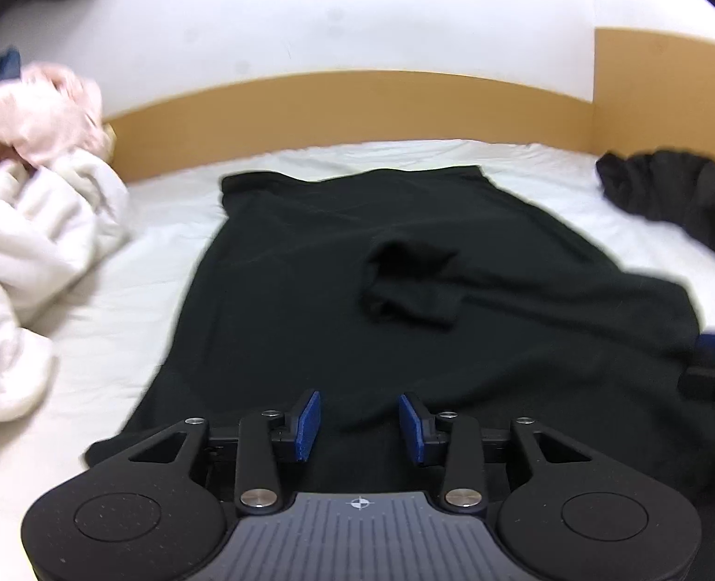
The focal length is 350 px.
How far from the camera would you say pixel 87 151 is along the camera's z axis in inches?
14.77

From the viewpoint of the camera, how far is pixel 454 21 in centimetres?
77.7

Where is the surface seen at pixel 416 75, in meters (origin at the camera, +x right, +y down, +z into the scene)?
(0.159, -0.593, 0.811)

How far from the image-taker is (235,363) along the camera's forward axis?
22.8 cm

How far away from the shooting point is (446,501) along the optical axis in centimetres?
5.7

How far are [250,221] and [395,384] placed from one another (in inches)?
12.43

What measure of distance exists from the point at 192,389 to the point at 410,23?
1.035 meters

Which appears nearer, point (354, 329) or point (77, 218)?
point (354, 329)

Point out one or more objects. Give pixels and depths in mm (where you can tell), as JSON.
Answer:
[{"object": "black garment", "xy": [355, 281]}, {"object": "white bed", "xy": [135, 281], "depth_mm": 343}]

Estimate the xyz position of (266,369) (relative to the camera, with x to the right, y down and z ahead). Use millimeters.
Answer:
(-61, 52, 222)

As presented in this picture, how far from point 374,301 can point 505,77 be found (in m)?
1.027

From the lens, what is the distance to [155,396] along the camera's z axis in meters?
0.195

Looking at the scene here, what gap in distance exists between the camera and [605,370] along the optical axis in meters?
0.202

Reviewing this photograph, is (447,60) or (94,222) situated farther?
(447,60)

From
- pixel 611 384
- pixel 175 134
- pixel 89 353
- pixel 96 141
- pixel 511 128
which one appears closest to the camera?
pixel 611 384

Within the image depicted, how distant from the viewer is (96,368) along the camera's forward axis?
228mm

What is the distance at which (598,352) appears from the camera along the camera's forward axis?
21.8 centimetres

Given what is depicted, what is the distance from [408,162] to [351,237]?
408mm
